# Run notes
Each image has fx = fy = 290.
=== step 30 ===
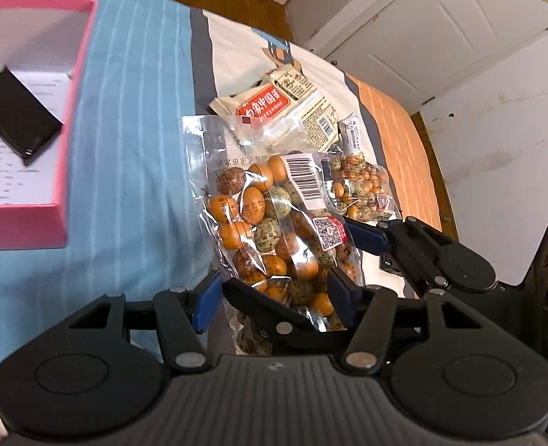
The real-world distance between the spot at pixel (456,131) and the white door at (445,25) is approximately 27.8 inches.
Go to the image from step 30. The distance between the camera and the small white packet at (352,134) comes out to 16.0 inches.
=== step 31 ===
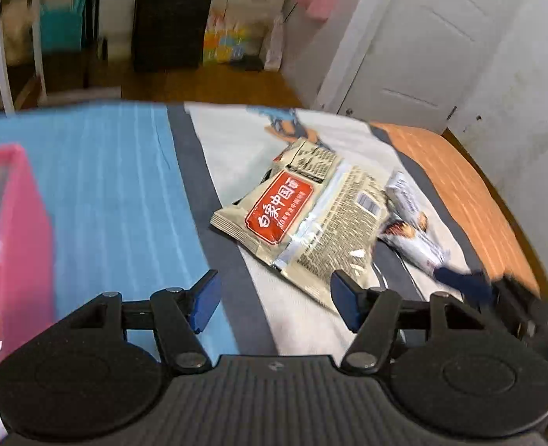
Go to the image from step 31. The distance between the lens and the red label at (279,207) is 10.5 inches.
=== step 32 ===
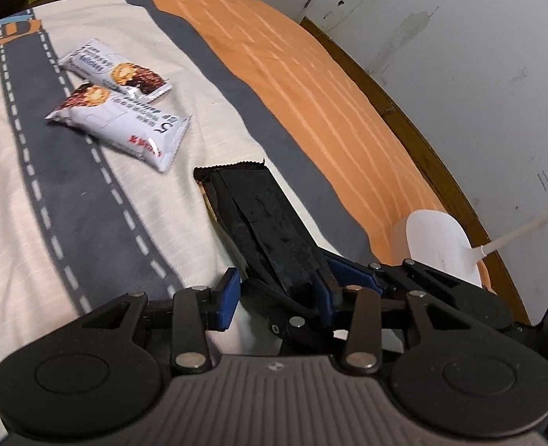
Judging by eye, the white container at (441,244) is 10.4 inches from the camera.
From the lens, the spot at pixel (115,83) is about 7.0 inches away.
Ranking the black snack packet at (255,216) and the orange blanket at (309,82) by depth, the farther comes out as the orange blanket.
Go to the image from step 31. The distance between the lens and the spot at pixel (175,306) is 3.5 inches.
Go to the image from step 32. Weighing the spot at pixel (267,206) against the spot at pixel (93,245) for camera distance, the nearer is the spot at pixel (93,245).
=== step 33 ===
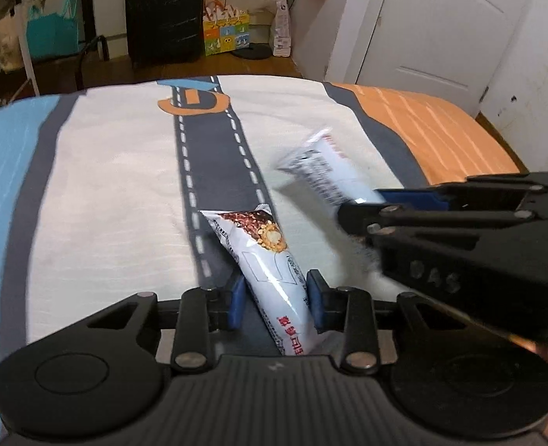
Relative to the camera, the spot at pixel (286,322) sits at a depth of 5.4 inches.
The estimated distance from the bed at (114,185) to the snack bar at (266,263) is 5.7 inches.
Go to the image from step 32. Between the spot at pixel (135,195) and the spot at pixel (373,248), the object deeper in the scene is the spot at pixel (373,248).
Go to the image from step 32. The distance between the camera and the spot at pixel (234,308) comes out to 4.9 inches.
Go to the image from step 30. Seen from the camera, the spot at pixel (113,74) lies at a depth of 10.7 inches.
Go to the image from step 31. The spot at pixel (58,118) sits 12.1 inches from the camera.
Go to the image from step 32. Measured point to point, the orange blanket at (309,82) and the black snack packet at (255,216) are 8.3 inches apart.
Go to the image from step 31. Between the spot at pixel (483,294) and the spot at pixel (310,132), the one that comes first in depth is the spot at pixel (483,294).
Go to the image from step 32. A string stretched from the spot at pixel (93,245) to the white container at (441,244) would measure 11.8 inches.
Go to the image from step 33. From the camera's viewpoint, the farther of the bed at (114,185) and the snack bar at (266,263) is the bed.
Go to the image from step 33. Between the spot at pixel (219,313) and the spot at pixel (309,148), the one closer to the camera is the spot at pixel (219,313).
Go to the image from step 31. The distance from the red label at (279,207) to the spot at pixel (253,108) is 10.1 inches.
